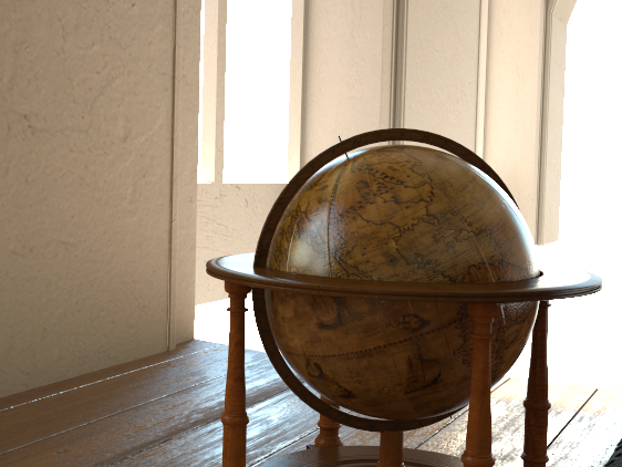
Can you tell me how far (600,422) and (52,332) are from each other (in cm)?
308

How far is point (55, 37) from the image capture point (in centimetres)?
556

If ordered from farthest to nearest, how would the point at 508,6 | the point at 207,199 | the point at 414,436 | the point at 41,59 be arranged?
1. the point at 508,6
2. the point at 207,199
3. the point at 41,59
4. the point at 414,436

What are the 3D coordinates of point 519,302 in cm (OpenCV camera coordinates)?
(57, 19, 279)

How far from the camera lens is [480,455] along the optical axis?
2809 mm

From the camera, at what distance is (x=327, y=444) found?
384cm

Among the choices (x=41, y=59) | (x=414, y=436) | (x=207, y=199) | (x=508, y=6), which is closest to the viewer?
(x=414, y=436)

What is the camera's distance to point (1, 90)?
16.9 ft

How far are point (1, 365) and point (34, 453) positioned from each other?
1.11 metres

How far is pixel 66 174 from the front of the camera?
572 cm

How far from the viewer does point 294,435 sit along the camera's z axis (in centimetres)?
482

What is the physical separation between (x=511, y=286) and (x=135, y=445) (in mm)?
2318

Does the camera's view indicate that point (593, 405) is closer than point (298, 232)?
No

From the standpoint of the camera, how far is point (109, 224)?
614 centimetres

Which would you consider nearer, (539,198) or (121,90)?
(121,90)

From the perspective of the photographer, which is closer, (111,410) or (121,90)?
(111,410)

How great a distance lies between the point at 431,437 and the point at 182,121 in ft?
10.4

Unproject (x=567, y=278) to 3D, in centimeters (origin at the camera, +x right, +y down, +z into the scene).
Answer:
(78, 14, 311)

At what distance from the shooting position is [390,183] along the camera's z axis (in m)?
3.00

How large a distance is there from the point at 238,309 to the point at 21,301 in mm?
2695

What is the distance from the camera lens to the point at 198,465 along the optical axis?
4265 millimetres

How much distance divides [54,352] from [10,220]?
89cm

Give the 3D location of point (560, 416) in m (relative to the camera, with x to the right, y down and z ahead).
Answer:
(1.33, 0.98, 5.45)
